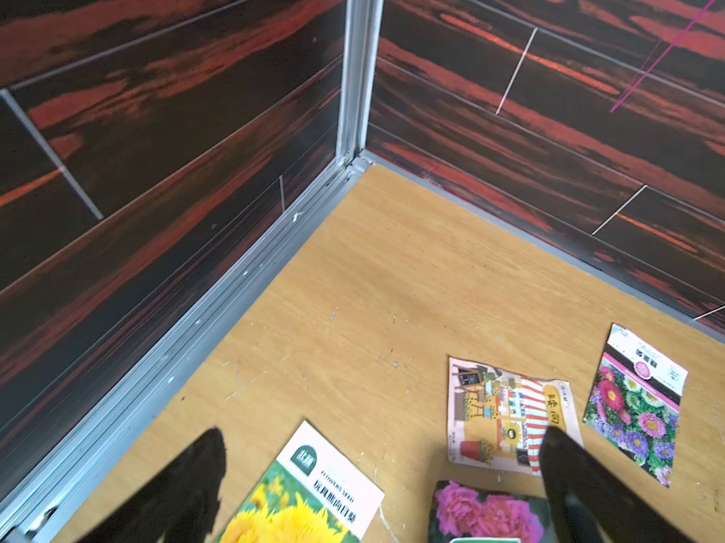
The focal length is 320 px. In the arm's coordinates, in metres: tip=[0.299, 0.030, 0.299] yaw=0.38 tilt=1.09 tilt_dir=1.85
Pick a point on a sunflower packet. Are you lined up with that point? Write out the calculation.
Sunflower packet: at (304, 495)
Spot straight below the gripper: (322, 485)
Gap right in the image ≈ -0.019 m
Gap up in the image ≈ -0.009 m
Image right, in the arm's axes = (cos(yaw), sin(yaw)) = (cos(0.38), sin(0.38)) = (0.929, 0.371)
Image up, in the arm's axes = (-sin(yaw), cos(yaw)) = (-0.371, 0.929)
Move = gap right × image right + gap up × image up = -0.019 × (0.929, 0.371) + (-0.009) × (-0.371, 0.929) = (-0.014, -0.015) m
Goal = tip + move = (0.299, 0.030) + (-0.014, -0.015) = (0.285, 0.015) m
Distance to move = √((-0.014)² + (-0.015)²) = 0.021 m
Lined up (within 0.02 m)? 0.021 ≥ 0.02, so no
